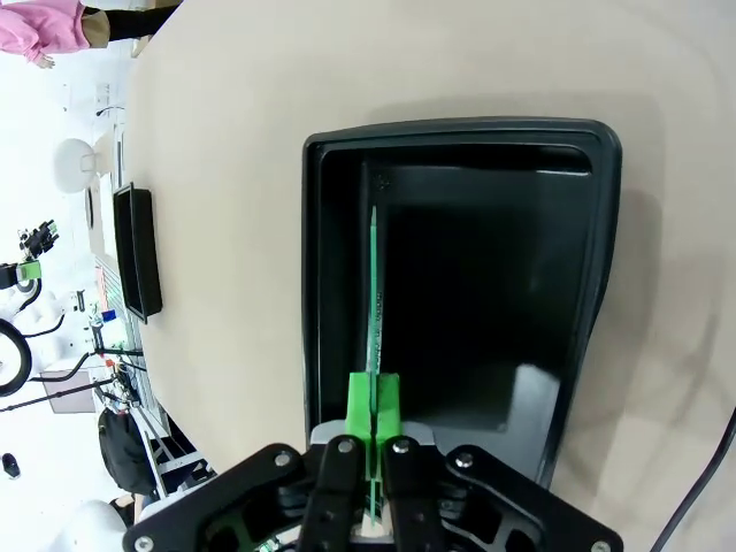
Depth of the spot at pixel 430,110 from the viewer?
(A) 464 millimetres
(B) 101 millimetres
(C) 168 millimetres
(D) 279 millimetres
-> (C)
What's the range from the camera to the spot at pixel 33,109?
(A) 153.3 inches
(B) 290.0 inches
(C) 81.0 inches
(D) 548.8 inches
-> (C)
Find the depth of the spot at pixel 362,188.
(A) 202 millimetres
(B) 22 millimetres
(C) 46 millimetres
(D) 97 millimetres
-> (A)
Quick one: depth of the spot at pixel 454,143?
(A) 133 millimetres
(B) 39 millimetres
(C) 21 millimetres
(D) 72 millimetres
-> (A)
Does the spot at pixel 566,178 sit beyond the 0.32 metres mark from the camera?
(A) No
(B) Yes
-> (A)
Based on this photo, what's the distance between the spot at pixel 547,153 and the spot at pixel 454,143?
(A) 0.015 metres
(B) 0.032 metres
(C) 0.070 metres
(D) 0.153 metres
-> (B)
